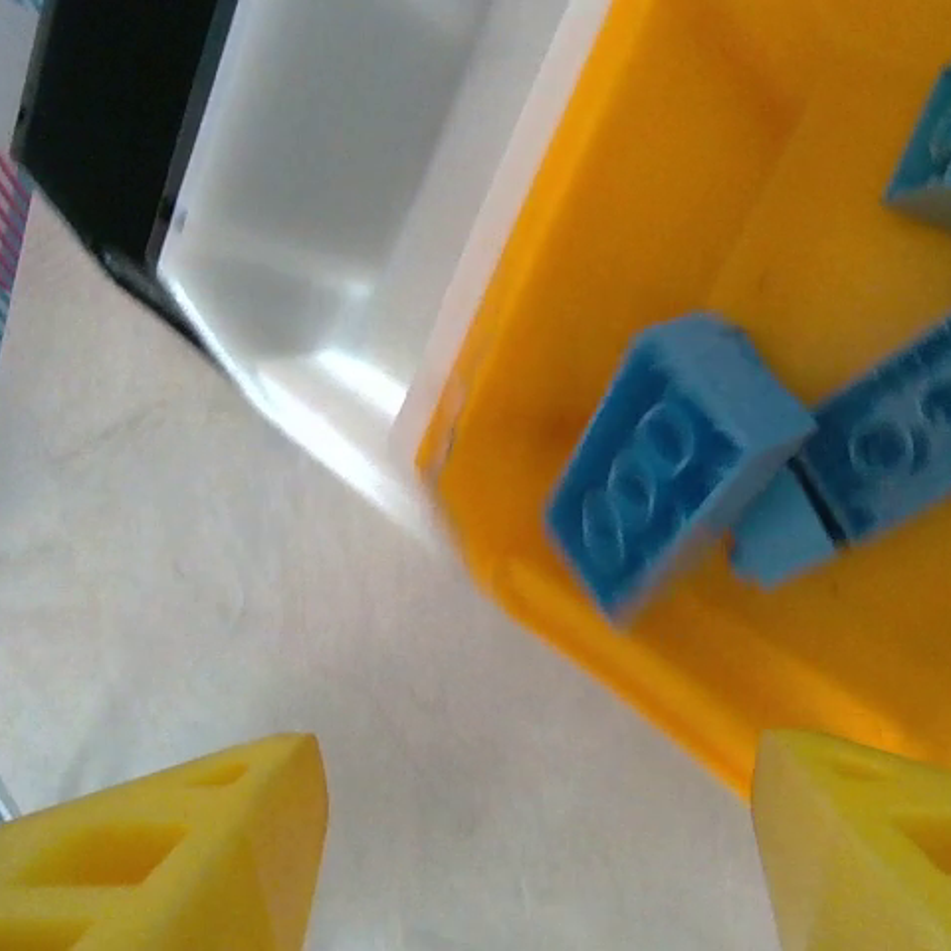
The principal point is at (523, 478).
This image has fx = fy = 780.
Question: Describe the blue bricks's position with the gripper's fingertips as the reference point: three values x, y, z in cm, camera axes x right, y down, z forward.
Answer: (2.8, -3.3, 6.4)

